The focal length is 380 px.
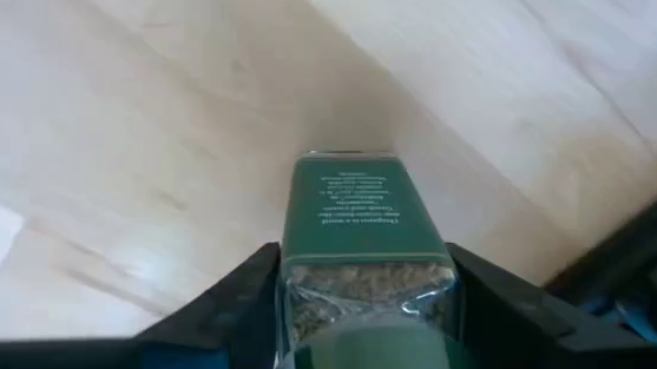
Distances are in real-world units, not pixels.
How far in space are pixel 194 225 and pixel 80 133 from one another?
55mm

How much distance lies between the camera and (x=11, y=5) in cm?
12.8

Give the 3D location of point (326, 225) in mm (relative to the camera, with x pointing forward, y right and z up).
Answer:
(95, -1, -10)

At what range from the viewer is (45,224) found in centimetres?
16.3

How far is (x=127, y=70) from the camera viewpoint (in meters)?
0.138

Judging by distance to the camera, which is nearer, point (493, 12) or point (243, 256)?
point (493, 12)

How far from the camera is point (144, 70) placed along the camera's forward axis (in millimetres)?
138

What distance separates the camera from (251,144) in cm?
15.0

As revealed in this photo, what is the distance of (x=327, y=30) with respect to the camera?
0.437 ft

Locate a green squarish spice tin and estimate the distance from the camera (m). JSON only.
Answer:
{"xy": [361, 236], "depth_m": 0.091}

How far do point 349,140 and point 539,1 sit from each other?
8.0 cm

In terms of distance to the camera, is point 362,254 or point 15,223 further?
point 15,223

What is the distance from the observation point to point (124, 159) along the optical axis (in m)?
0.152

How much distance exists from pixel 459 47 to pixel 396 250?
87 millimetres

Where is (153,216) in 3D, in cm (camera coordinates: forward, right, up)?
(16.3, -7.4, -1.4)

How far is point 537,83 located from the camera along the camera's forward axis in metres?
0.142

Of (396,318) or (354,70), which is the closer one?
(396,318)
